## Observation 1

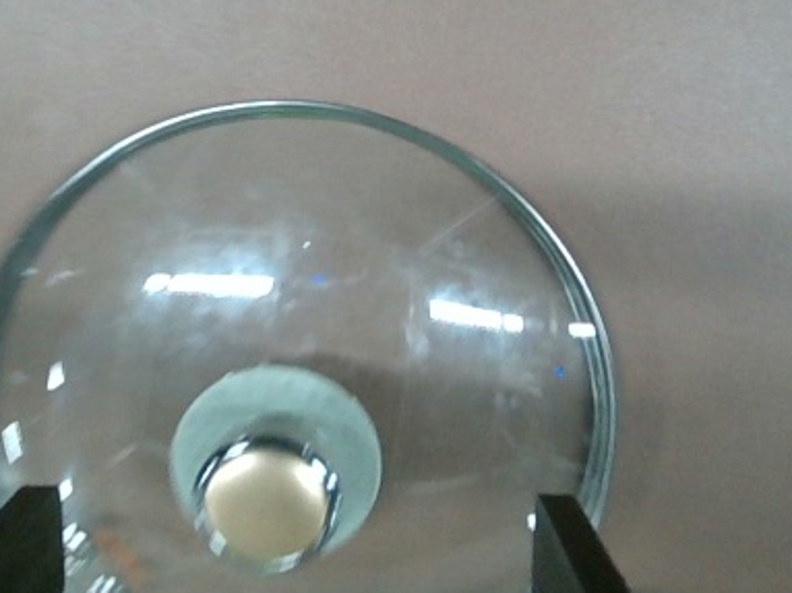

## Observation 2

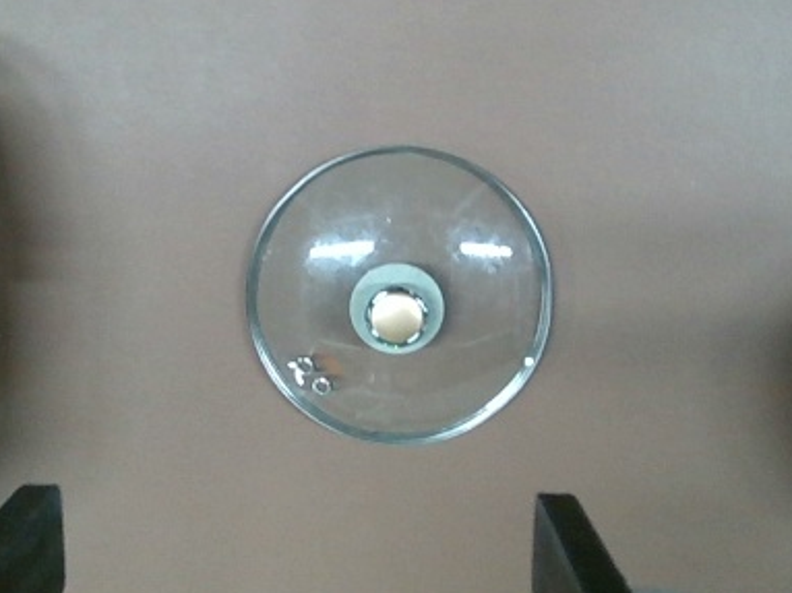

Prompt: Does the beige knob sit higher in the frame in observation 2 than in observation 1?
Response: yes

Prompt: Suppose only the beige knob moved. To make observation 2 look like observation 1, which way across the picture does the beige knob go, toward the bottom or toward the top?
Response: toward the bottom

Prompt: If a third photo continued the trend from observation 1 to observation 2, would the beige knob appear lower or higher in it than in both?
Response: higher

